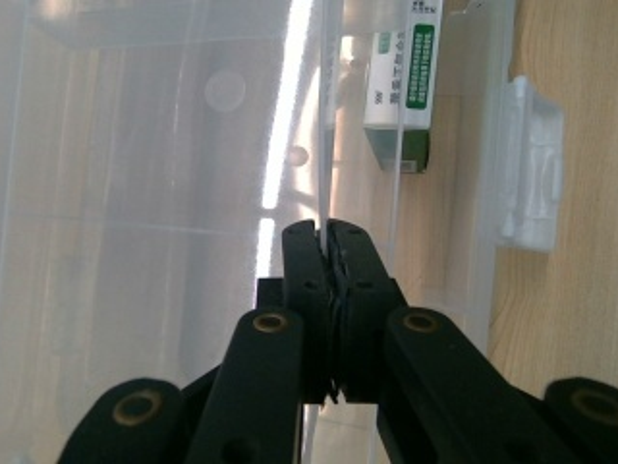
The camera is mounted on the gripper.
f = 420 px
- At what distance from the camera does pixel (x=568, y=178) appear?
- 9.8 inches.
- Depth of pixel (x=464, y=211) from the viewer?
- 10.3 inches.
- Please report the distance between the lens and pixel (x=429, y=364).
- 2.5 inches.
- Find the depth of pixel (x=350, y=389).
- 3.2 inches.
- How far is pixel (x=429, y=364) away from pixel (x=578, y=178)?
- 9.2 inches.
